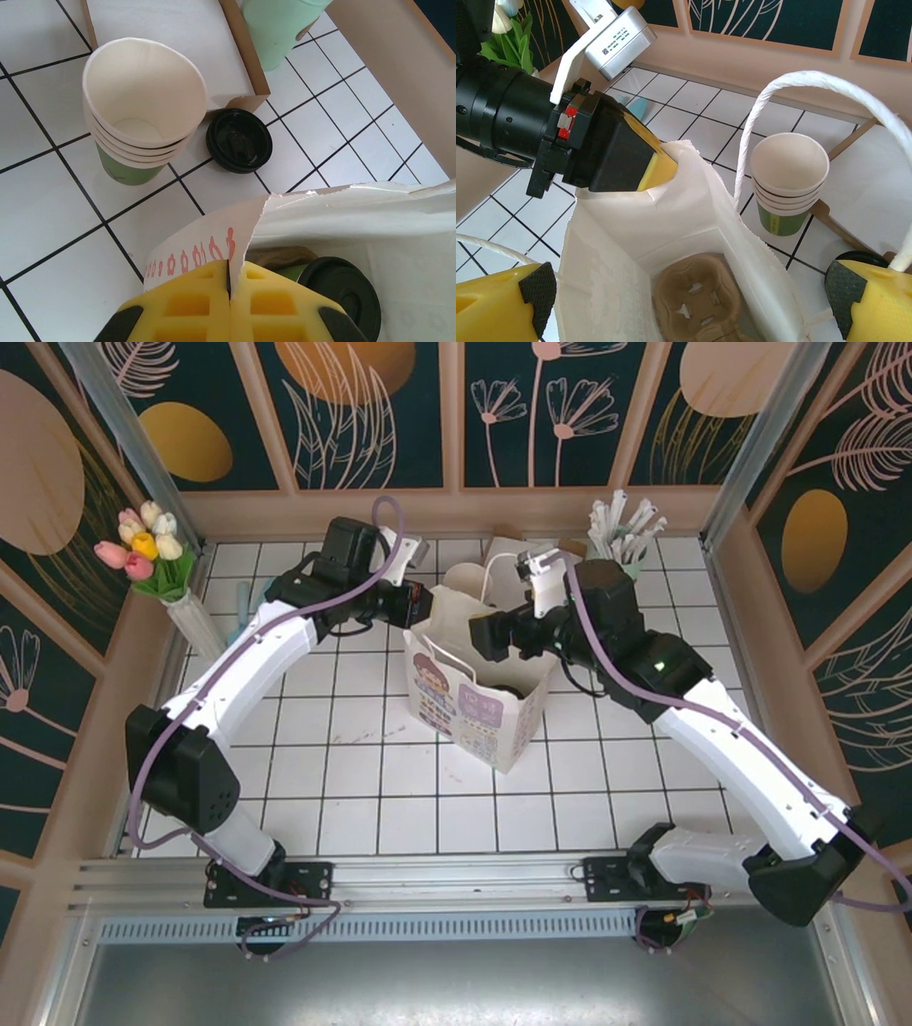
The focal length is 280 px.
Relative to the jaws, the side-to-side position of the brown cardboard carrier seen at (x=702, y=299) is 0.023 m right.
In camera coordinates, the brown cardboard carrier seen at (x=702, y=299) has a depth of 0.393 m.
